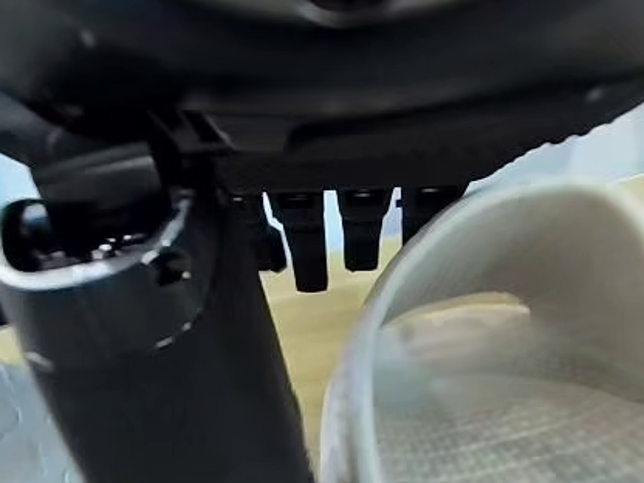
1. Camera distance of point (202, 104) in mm? A rough figure will do. Number only.
53
2. Say which is more distant from the camera: point (632, 432) or point (223, 147).
point (632, 432)
3. Which has the lower depth value, point (305, 178) or point (400, 459)?
point (305, 178)
4. distance from camera to point (554, 267) in mm? A rough figure will do. Number only.
116
5. Say the depth of point (508, 248). Measure in mm. A rough figure will do. Number only.
113
6. Based on this photo, what's the distance between point (400, 459) and point (202, 104) in mm? A rough figure will do. Number only.
93
